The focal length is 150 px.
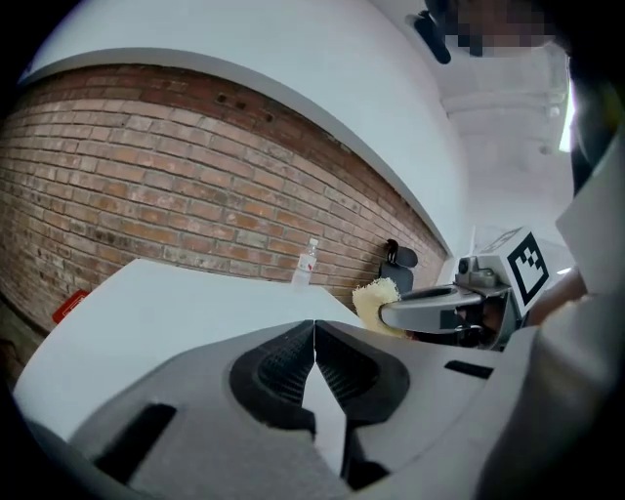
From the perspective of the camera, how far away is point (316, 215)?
64.0 centimetres

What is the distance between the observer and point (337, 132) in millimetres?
495

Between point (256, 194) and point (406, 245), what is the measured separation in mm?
1187

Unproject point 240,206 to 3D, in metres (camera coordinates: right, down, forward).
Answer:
(-0.250, -0.148, 0.481)

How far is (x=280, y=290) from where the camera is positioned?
55.4 centimetres

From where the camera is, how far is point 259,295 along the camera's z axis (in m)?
0.465

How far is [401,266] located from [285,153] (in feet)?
3.030

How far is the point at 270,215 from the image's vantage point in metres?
0.541

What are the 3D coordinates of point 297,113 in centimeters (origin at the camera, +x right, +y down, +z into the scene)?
(-5.9, -54.9, 47.4)

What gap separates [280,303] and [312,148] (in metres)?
0.613

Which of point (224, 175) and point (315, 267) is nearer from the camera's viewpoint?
point (224, 175)

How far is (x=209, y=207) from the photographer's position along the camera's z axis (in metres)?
0.430

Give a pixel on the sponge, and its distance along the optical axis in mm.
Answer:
(376,299), 148 mm

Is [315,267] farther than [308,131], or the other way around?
[315,267]

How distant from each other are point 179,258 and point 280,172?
0.483 meters

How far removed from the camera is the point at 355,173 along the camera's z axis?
2.247ft

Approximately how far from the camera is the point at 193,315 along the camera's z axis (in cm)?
26.3

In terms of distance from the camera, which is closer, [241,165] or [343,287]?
[241,165]

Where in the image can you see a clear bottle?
(307, 261)
